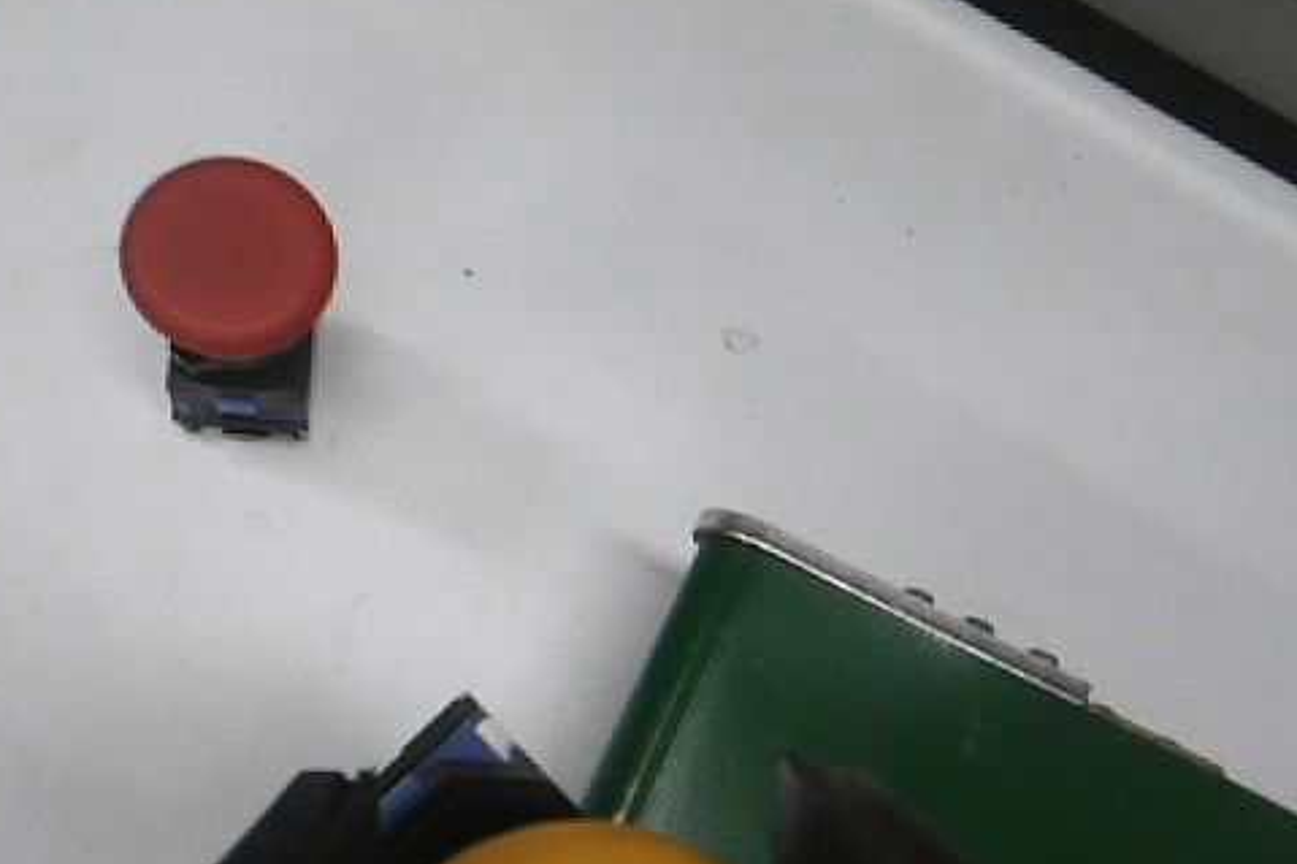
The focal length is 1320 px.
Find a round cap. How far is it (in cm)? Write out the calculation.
Pixel: (228, 242)
Opposite edges: (155, 182), (305, 332)
Size in the image = √((305 - 155)² + (332 - 182)²) = 212 px
True size ≈ 3.8 cm
Distance from the camera = focal length · true size / size in the image = 1320 · 3.8 / 212 = 23.7 cm
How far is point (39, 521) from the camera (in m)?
0.30
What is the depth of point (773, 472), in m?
0.33
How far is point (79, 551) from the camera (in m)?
0.30
